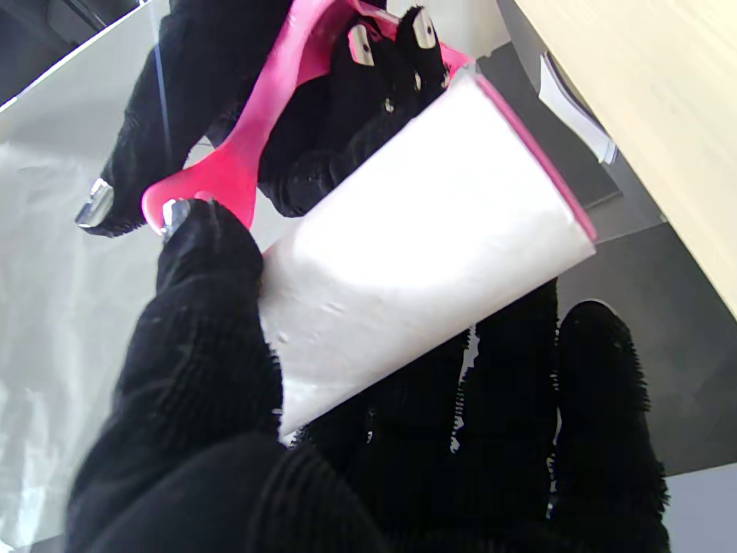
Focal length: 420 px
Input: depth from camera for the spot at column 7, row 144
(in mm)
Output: 991 mm
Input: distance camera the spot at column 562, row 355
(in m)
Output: 0.110 m
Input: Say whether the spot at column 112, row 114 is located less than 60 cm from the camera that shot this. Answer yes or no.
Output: no
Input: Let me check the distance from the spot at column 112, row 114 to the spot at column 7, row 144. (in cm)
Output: 30.0 cm
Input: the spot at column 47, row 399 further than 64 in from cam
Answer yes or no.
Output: no
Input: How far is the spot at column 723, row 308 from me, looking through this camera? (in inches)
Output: 18.5 in
